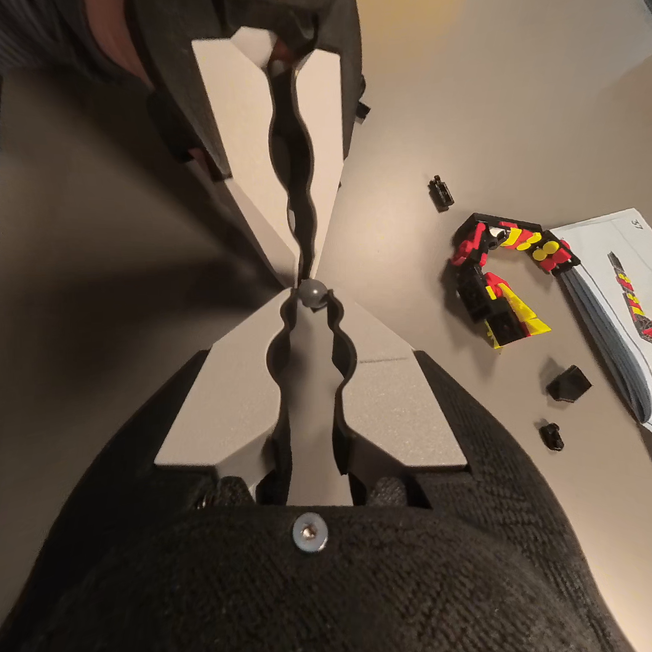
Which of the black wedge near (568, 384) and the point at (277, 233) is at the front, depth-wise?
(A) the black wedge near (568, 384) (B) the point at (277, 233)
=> (B)
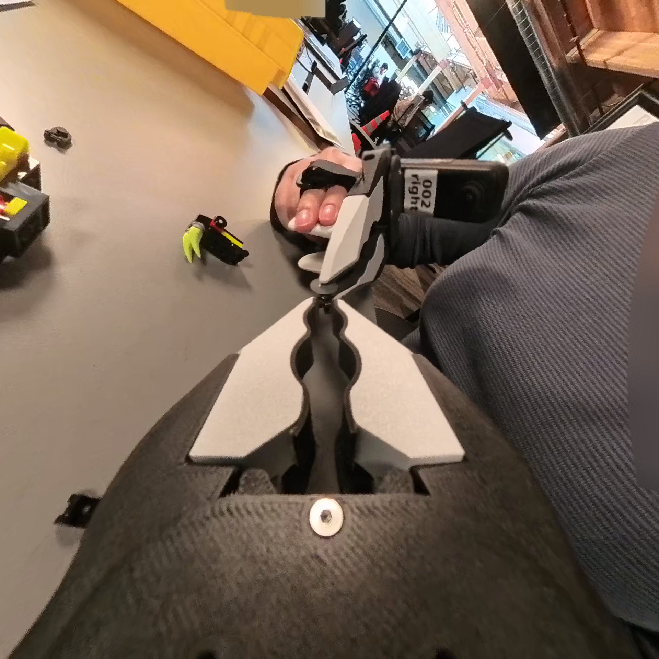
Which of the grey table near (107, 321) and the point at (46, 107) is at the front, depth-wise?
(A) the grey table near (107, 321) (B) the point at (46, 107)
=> (A)
